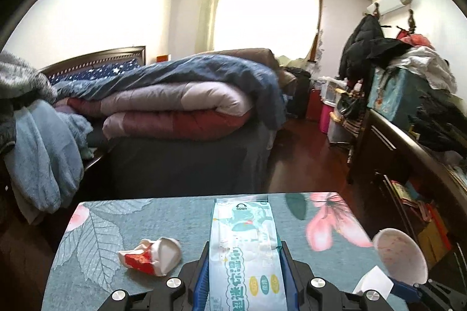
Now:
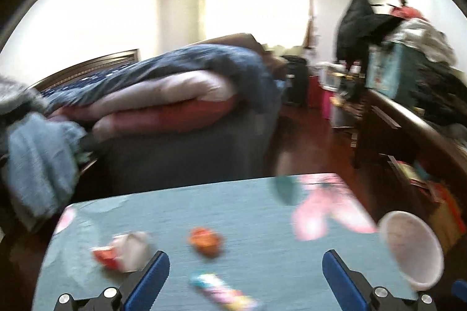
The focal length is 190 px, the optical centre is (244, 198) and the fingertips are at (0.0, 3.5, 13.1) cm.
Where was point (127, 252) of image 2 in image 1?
[161, 257]
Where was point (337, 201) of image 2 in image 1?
[340, 218]
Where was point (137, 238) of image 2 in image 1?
[173, 244]
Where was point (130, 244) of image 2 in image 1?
[164, 249]
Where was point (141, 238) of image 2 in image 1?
[175, 244]
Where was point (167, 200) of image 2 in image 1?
[191, 207]
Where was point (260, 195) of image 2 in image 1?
[278, 209]
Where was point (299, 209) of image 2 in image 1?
[311, 223]
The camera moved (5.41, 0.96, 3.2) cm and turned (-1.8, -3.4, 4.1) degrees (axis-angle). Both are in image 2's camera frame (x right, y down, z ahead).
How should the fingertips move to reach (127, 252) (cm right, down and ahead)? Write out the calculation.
In image 1: (161, 257)
Lens distortion: too large to triangulate
Depth by eye ≈ 18.7 cm
Right of the camera ≈ -13.8 cm
Down from the camera ≈ 6.4 cm
From the fingertips = (right, down, depth) − fingertips = (-13.8, 6.4, 18.7) − (0.0, 3.5, 13.1) = (-13.8, 2.9, 5.6) cm
Between the fingers? no
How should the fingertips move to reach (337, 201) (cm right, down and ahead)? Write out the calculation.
In image 1: (340, 218)
Lens distortion: too large to triangulate
Depth by eye ≈ 29.2 cm
Right of the camera ≈ 15.5 cm
Down from the camera ≈ 0.6 cm
From the fingertips = (right, down, depth) − fingertips = (15.5, 0.6, 29.2) − (0.0, 3.5, 13.1) = (15.5, -2.9, 16.1) cm
Between the fingers? no
